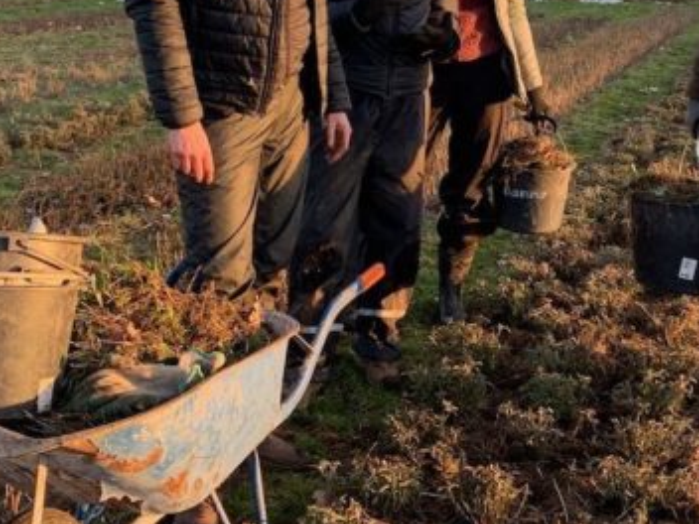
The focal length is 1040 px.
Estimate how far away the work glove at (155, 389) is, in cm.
231.2
